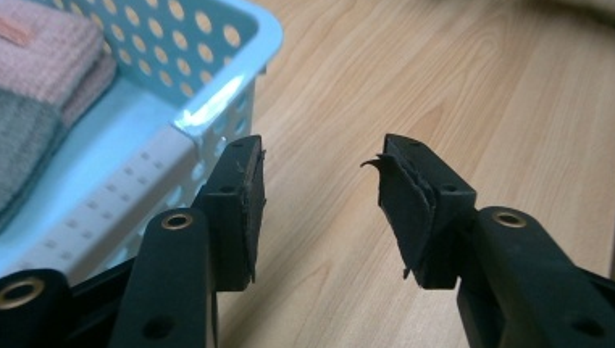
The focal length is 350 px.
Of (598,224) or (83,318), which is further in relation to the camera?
(598,224)

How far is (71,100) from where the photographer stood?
178 mm

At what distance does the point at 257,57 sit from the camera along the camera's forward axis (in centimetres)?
12.3

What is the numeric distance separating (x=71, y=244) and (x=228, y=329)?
8.5 centimetres

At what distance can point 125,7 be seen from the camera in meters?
0.17

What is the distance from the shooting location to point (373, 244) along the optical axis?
180 mm

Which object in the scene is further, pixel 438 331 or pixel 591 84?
pixel 591 84

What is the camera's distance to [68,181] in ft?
0.56

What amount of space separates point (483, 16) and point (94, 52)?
0.32 m

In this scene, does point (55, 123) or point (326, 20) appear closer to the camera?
point (55, 123)

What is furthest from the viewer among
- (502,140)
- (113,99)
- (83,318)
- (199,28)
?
(502,140)

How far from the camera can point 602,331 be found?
0.05 m

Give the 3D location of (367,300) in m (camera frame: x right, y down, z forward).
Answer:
(0.028, 0.059, 0.164)

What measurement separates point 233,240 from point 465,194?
0.171 feet

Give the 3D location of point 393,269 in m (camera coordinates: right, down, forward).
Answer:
(0.042, 0.047, 0.174)

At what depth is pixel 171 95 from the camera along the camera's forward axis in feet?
0.65

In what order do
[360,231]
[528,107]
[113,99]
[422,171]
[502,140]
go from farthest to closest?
[528,107] → [502,140] → [113,99] → [360,231] → [422,171]

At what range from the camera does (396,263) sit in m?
0.18

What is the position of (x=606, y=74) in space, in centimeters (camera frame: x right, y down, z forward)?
(24.9, -8.3, 29.4)

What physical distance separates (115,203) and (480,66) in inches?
11.04

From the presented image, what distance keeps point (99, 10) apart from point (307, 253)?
0.17 metres

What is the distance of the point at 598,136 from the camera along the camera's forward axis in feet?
0.82

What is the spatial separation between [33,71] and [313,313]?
17.7 cm
